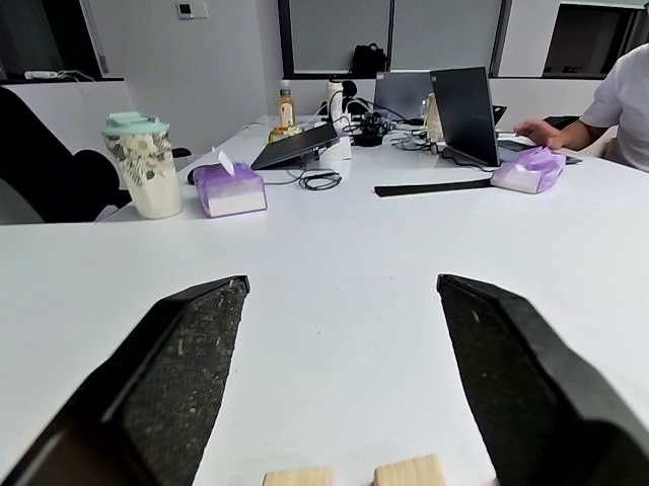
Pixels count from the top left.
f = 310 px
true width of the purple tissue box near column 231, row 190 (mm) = 104
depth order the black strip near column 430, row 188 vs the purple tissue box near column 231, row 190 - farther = black strip
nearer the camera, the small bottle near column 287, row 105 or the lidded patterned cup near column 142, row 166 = lidded patterned cup
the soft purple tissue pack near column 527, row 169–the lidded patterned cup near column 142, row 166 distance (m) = 0.69
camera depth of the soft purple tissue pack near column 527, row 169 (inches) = 24
